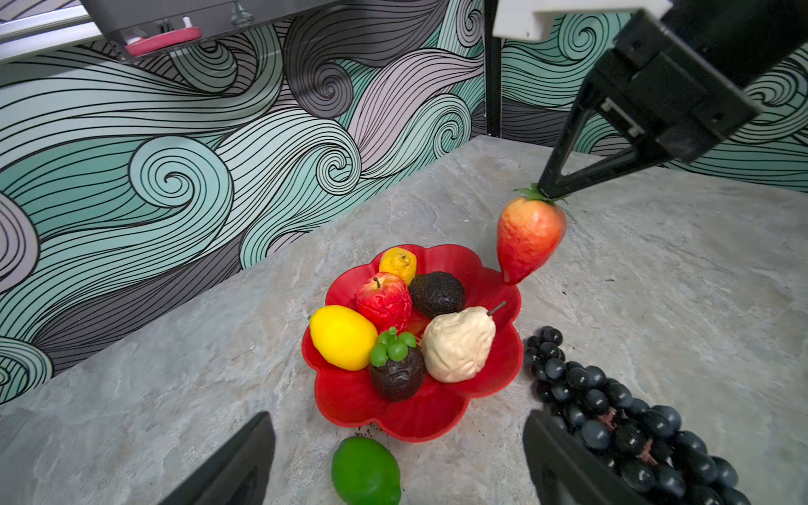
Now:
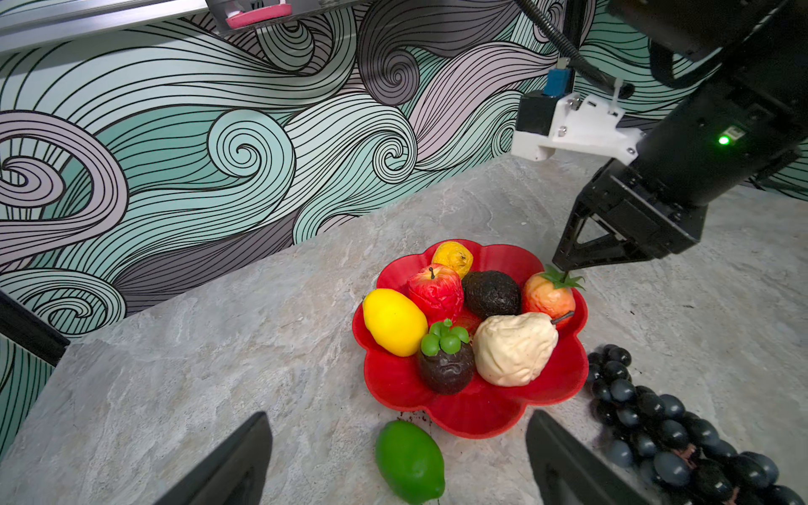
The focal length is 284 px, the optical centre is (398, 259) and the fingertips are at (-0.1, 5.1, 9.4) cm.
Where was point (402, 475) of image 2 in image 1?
[356, 492]
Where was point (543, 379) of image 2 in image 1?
[486, 370]
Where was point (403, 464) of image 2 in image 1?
[357, 482]
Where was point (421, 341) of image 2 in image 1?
[371, 352]
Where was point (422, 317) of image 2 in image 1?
[371, 327]
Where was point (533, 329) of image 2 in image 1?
[472, 323]
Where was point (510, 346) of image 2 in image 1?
[453, 342]
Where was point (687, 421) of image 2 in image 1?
[607, 388]
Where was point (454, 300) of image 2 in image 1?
[402, 305]
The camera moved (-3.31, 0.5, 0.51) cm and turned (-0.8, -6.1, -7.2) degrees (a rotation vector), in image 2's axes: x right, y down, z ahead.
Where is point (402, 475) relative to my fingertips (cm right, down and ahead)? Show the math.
Match in image 1: (356, 492)
Lens distortion: small
Corrected for the turn = (356, 492) rotated by (0.8, 6.1, 7.2) degrees = (359, 477)
Shift in x = 359 - 402 = -43 px
Pixels from centre = 359 - 398 = -39 px
Depth = (focal length × move right - pixels from centre × move ahead) / shift = (284 × (-3.31) - (-39) × 0.51) / (-43) = (-940.04 - (-19.89)) / (-43) = -920.15 / (-43) = 21.4 cm
Right of the camera ≈ 0.3 cm
Down from the camera ≈ 15.2 cm
From the fingertips = (right, down, depth) - fingertips = (0.3, 15.2, 21.4) - (-0.1, 5.1, 9.4) = (0.4, 10.1, 12.0) cm
Is that point where the fingertips would close? no
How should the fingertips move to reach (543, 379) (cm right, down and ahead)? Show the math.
Match in image 1: (486, 370)
Lens distortion: small
Corrected for the turn = (486, 370) rotated by (0.8, 6.1, 7.2) degrees = (505, 382)
Shift in x = 505 - 543 = -38 px
Pixels from centre = 505 - 398 = 107 px
Depth = (focal length × move right - pixels from centre × move ahead) / shift = (284 × (-3.31) - 107 × 0.51) / (-38) = (-940.04 - 54.57) / (-38) = -994.61 / (-38) = 26.2 cm
Right of the camera ≈ 13.4 cm
Down from the camera ≈ 10.4 cm
From the fingertips = (right, down, depth) - fingertips = (13.4, 10.4, 26.2) - (-0.1, 5.1, 9.4) = (13.5, 5.3, 16.8) cm
Is that point where the fingertips would close? no
